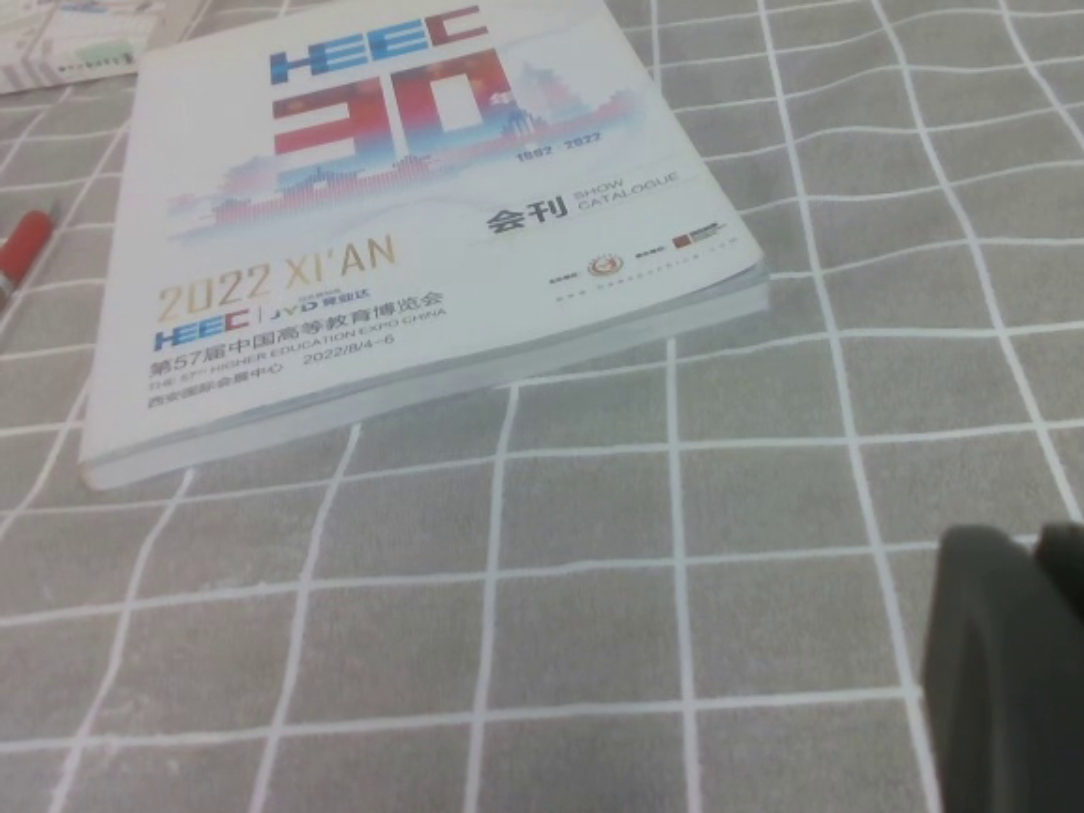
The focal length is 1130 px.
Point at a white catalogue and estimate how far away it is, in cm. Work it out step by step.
Pixel: (378, 186)
Edge pixels: (107, 280), (680, 122)
Size in the image = √((680 − 107)² + (280 − 122)²) = 594 px
True size ≈ 20.1 cm
Depth = focal length × true size ÷ size in the image = 1130 × 20.1 ÷ 594 = 38.2 cm
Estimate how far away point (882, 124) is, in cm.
39.4
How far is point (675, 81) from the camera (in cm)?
44.3
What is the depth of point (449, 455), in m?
0.313
